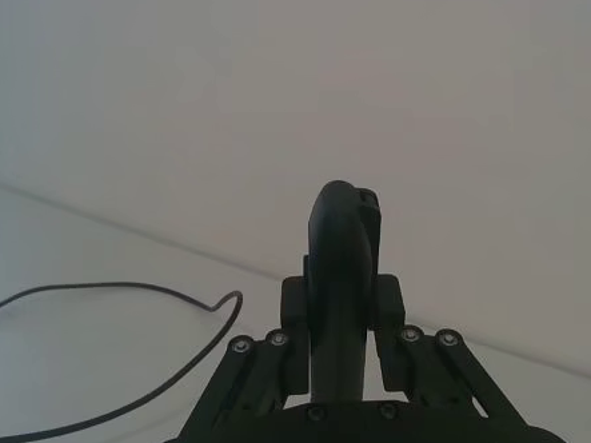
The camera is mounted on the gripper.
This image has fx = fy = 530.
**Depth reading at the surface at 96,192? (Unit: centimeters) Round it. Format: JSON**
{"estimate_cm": 77}

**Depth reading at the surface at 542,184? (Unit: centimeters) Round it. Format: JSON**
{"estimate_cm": 42}

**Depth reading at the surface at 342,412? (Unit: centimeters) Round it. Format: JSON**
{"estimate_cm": 12}

